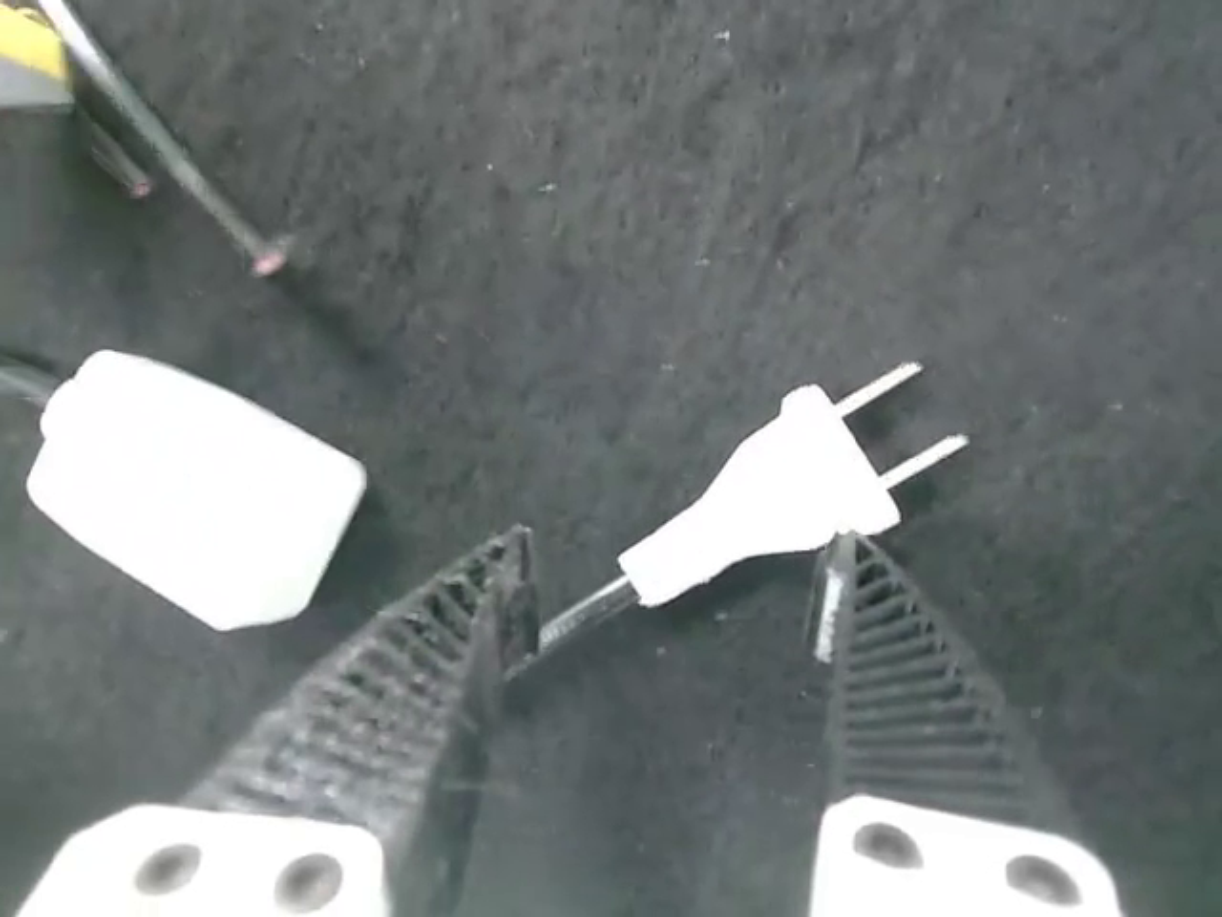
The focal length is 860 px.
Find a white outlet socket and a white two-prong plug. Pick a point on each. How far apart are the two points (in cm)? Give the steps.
White outlet socket: pixel (189, 488), depth: about 14.0 cm
White two-prong plug: pixel (762, 499), depth: about 13.3 cm
Offset across the image: about 9.1 cm
Depth offset = 14.0 - 13.3 = 0.7 cm
Distance = sqrt(offset across the image^2 + depth offset^2) = sqrt(9.1^2 + 0.7^2) = 9.1 cm
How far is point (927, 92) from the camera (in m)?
0.14
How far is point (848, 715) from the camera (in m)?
0.09
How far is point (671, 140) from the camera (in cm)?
14.7
